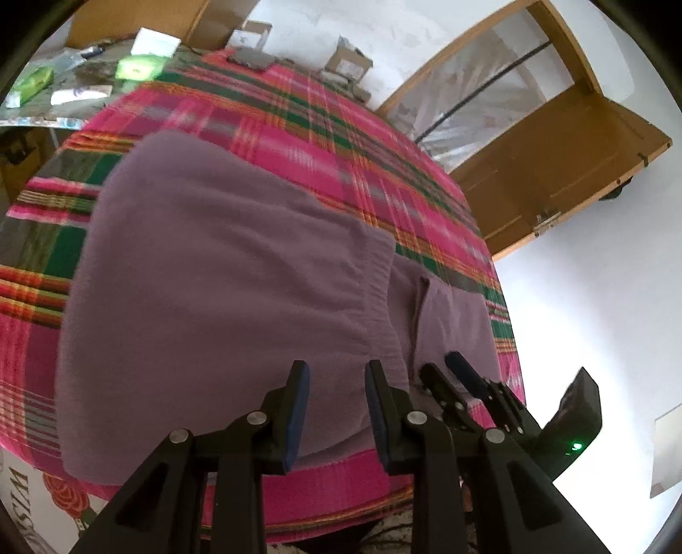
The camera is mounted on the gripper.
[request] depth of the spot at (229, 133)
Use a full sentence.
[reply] The distance from the camera to the spot at (229, 133) is 213 millimeters.
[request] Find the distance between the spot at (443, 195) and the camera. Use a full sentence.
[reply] From the lens, the spot at (443, 195) is about 539 millimeters away.
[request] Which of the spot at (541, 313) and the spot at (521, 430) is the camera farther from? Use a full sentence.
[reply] When the spot at (541, 313) and the spot at (521, 430) are compared by camera distance, the farther is the spot at (541, 313).
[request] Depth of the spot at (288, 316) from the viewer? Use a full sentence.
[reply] The spot at (288, 316) lies at roughly 151 millimeters from the camera.
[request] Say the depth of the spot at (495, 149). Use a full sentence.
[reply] In camera coordinates, the spot at (495, 149) has a depth of 1411 millimeters.
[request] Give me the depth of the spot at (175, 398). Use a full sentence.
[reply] The distance between the camera and the spot at (175, 398) comes out to 101 millimeters.
